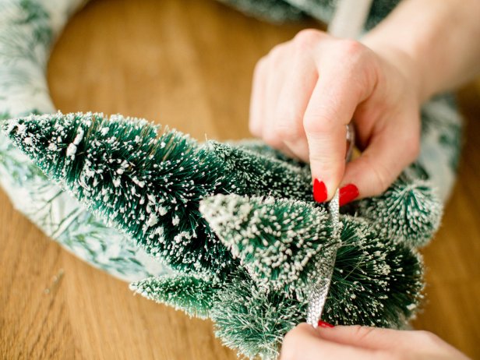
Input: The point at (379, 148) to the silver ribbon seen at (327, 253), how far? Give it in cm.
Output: Around 15.1 cm.
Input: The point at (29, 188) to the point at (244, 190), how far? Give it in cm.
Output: Around 15.9 cm.
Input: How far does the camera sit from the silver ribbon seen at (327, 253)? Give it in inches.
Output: Depth: 13.0 in.
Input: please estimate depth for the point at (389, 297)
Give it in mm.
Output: Roughly 361 mm from the viewpoint.
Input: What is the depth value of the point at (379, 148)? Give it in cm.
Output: Maybe 45.8 cm.
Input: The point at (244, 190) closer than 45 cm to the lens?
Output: yes
